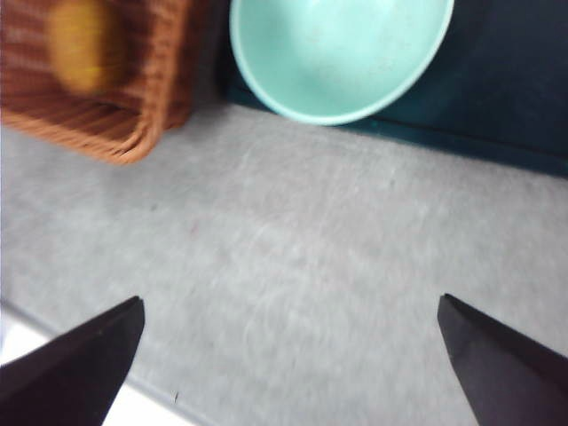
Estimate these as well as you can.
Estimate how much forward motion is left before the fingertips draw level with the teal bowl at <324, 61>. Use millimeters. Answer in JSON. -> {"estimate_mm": 172}
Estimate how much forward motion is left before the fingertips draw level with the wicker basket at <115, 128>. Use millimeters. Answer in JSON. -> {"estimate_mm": 189}
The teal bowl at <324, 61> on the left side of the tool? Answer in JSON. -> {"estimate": false}
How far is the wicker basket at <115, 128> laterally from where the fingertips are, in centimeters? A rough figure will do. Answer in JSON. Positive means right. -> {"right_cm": -13}
